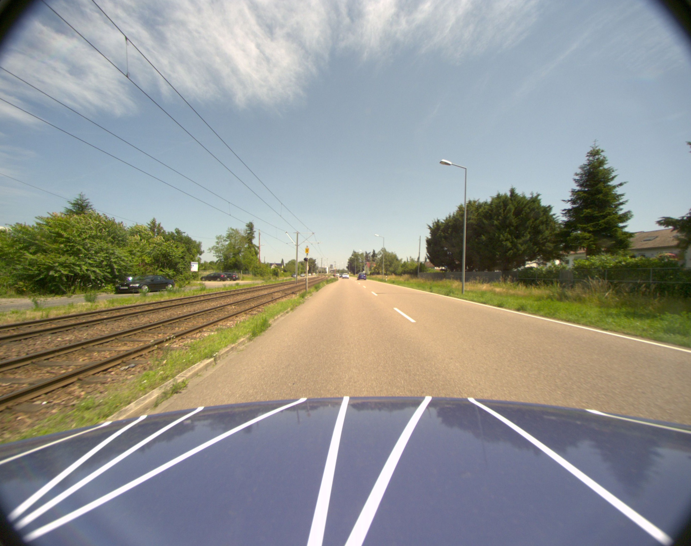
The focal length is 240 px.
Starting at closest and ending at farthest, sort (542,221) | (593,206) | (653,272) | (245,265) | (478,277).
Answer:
(653,272)
(593,206)
(542,221)
(478,277)
(245,265)

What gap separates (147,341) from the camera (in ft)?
20.0

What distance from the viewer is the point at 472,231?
2808 centimetres

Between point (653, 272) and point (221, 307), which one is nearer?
point (221, 307)

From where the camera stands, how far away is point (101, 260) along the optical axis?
16300mm

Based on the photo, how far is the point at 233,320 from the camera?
27.8 feet

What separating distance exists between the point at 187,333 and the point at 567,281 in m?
25.3

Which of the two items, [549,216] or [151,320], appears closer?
[151,320]

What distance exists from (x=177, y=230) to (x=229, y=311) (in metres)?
80.4

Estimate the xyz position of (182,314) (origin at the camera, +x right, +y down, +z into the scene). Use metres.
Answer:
(-6.52, 1.53, 9.61)

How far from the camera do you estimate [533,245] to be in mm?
24346

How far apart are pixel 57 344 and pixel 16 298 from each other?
1350 centimetres

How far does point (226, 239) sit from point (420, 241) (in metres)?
54.4

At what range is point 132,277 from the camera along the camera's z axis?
20.1 meters

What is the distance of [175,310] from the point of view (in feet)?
34.4

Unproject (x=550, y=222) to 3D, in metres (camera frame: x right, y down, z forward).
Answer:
(20.33, -5.35, 24.29)

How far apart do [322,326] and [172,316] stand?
6.06 meters

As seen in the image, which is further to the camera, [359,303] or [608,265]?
[608,265]

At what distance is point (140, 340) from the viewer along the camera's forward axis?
6.21m

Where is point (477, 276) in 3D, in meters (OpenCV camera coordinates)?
(17.37, 0.15, 32.33)

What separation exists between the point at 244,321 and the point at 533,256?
28883mm

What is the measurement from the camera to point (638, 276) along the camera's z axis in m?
14.6

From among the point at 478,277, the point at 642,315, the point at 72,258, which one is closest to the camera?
the point at 642,315
